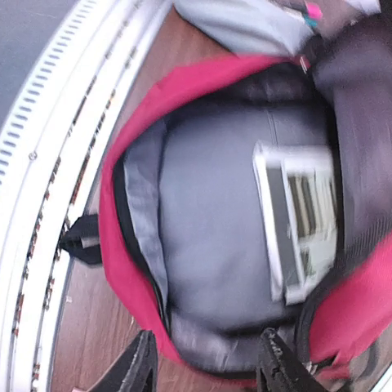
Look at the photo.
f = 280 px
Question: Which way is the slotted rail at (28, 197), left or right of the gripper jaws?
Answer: Left.

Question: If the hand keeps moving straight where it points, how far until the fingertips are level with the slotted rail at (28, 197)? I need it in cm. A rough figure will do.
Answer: 17 cm.

